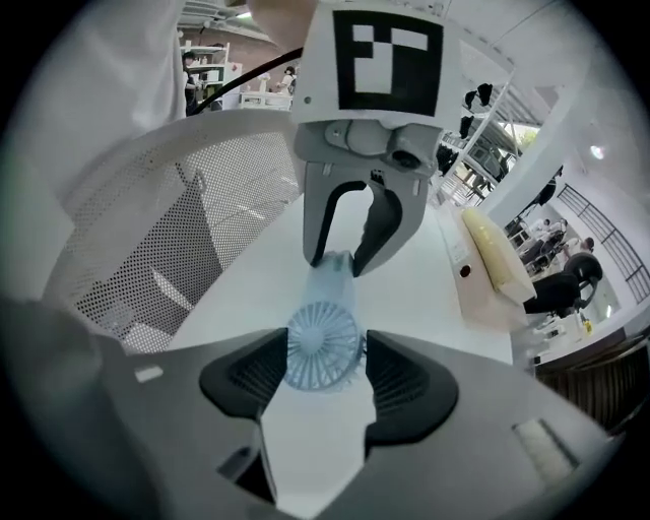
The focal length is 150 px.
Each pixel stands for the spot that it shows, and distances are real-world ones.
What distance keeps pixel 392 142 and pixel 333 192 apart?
54 mm

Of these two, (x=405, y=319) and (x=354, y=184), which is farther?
(x=405, y=319)

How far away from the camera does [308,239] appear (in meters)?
0.13

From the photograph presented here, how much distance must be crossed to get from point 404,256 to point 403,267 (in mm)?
26

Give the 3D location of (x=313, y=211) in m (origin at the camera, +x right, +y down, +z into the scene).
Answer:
(-0.013, -0.035, 0.118)

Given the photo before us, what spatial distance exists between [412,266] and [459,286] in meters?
0.11

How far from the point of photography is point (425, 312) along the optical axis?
0.642 feet

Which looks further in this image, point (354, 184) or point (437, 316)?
point (437, 316)

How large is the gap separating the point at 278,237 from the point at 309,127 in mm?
147

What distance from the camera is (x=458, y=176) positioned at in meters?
3.92

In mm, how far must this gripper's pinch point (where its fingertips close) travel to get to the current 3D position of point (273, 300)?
70

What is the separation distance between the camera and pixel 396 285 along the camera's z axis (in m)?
0.21

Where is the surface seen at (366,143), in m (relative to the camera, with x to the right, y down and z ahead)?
(0.021, -0.066, 0.077)

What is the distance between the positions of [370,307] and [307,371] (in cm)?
11.7

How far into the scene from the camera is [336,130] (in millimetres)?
76

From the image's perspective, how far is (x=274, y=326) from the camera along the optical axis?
0.449 feet

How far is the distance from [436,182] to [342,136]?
1708 mm

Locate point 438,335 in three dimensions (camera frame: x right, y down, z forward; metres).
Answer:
(0.156, 0.115, 0.178)

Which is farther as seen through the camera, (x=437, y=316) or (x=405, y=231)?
(x=437, y=316)

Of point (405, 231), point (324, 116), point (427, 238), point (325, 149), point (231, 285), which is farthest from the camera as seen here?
point (427, 238)

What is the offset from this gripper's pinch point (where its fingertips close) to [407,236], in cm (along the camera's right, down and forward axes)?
(7.5, -7.0, 1.8)

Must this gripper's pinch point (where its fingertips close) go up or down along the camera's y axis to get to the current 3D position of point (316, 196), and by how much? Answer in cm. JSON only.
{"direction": "up", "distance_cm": 9.8}

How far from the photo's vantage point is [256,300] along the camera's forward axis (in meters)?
0.15

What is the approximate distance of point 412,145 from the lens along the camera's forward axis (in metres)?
0.07

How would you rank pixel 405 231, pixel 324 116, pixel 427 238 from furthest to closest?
1. pixel 427 238
2. pixel 405 231
3. pixel 324 116

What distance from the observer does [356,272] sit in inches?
5.96

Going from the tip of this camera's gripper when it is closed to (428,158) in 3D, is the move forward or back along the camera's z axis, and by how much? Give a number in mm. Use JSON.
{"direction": "back", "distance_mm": 39}
